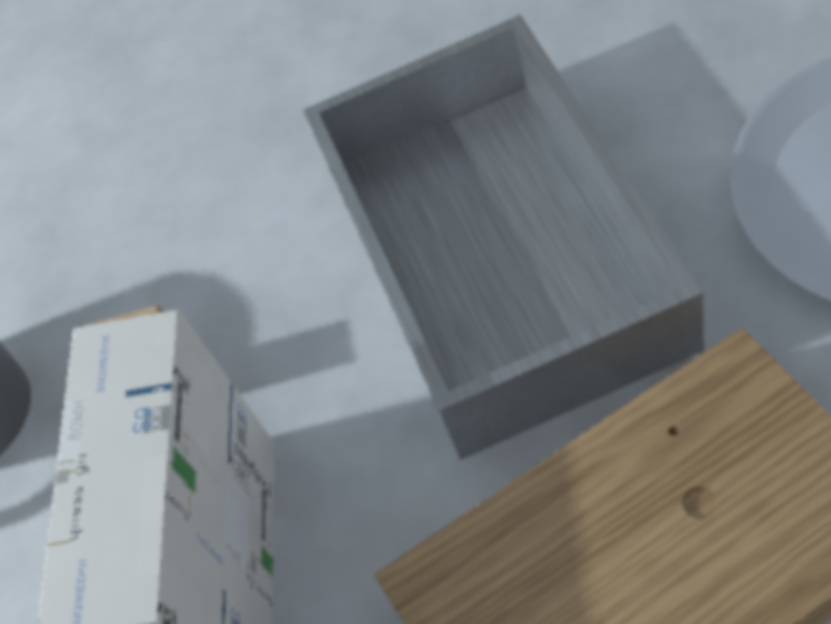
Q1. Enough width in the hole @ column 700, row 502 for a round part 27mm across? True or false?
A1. false

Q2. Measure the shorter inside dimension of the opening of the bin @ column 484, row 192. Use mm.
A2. 115mm

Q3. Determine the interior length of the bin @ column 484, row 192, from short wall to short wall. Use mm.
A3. 196mm

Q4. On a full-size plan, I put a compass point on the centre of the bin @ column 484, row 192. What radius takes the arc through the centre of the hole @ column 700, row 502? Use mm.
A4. 190mm

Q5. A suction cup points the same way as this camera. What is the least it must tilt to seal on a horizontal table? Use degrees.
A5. 37 deg

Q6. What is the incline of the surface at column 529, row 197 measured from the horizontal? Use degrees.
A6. 0 deg

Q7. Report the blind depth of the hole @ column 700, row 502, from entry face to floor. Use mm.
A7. 4mm

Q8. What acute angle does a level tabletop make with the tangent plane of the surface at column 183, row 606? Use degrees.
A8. 90 deg

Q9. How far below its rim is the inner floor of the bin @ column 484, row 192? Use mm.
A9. 43mm

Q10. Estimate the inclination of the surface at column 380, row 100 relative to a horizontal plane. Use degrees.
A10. 89 deg

